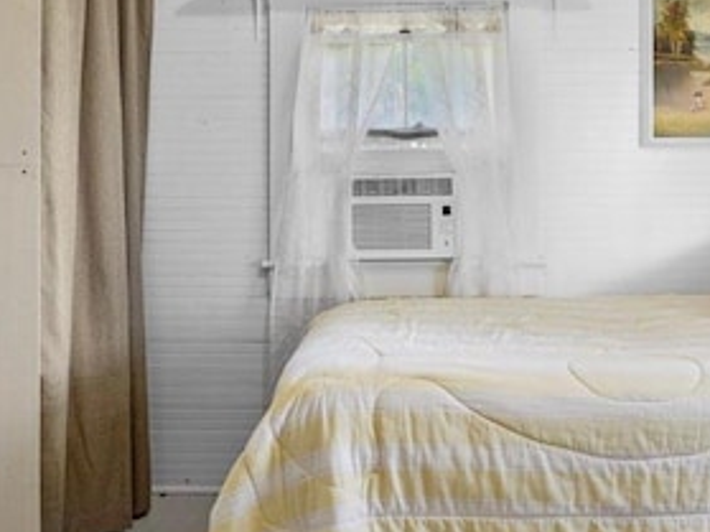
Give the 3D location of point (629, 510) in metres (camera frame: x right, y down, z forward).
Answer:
(0.66, 0.58, 2.16)

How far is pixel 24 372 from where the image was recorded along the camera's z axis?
8.61ft

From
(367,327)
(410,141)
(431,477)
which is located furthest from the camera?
(410,141)

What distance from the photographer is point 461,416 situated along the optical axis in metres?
2.20

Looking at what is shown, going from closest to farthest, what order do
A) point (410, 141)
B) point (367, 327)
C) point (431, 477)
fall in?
point (431, 477)
point (367, 327)
point (410, 141)

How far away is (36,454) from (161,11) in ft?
6.33

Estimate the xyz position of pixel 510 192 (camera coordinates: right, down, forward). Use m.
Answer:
(0.63, -0.30, 3.63)

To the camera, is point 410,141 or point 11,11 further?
point 410,141

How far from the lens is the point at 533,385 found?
2227mm

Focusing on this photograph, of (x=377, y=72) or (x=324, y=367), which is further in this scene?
(x=377, y=72)

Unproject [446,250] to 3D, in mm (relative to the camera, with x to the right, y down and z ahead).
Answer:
(377, -65, 3677)

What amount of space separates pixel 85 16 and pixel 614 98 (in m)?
2.06

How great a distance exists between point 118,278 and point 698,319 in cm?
200

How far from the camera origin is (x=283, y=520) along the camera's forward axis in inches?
87.3

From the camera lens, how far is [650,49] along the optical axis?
362 cm

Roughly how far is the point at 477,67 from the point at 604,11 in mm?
588

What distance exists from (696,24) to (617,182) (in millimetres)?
724

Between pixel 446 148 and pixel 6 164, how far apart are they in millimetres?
1695

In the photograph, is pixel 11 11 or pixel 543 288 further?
pixel 543 288

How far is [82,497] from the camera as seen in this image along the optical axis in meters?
3.25

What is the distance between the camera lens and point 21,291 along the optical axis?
2.60 metres

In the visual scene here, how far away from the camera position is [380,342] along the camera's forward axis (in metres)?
2.64

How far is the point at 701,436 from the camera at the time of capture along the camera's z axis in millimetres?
2152
